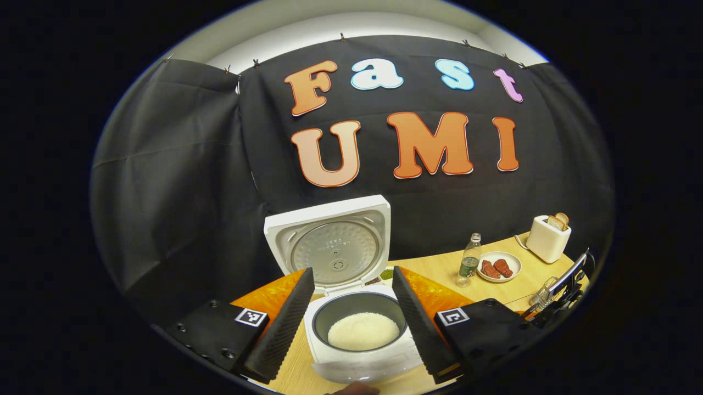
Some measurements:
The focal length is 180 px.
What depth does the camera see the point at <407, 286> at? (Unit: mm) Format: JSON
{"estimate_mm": 107}
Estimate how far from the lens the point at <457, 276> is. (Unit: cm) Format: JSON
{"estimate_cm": 47.4}
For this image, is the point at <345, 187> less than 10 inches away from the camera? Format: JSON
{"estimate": false}
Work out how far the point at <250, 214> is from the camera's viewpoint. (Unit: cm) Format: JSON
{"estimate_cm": 83.8}
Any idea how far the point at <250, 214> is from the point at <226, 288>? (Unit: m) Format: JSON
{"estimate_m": 0.465}
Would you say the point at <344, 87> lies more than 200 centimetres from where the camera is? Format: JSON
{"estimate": false}
